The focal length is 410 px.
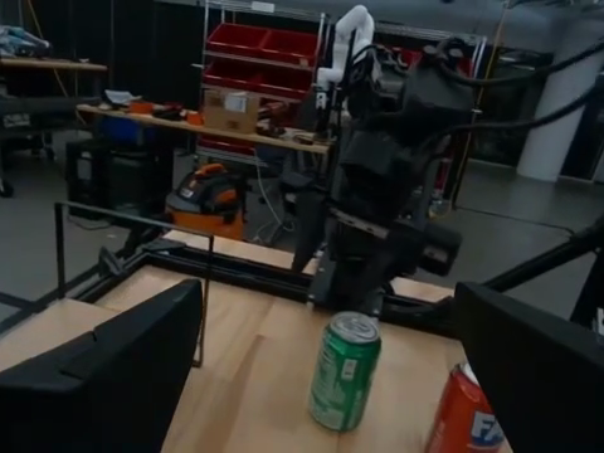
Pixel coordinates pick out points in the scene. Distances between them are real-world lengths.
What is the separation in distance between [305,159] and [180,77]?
1.903m

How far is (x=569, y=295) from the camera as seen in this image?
284.6 centimetres

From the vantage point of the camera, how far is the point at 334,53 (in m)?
2.505

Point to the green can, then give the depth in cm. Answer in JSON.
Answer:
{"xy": [345, 370], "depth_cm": 41.4}

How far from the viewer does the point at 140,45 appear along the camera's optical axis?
13.857 ft

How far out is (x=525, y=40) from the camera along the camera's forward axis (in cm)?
466.7

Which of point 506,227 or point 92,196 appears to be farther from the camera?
point 506,227

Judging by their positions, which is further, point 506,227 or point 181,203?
point 506,227

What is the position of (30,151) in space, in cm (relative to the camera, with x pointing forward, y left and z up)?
(379.8, 257.4, 71.0)

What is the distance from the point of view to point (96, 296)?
611mm

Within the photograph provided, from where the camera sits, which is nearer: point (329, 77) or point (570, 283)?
point (329, 77)

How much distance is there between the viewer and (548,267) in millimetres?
607

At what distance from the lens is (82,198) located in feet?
9.376

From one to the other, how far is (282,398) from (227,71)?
3879mm

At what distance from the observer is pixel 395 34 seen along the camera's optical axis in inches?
169.29

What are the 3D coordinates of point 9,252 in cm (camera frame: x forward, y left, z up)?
(229.3, 168.3, -14.8)

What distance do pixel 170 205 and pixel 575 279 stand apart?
299.5 centimetres

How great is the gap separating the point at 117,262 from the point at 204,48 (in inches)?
148.01
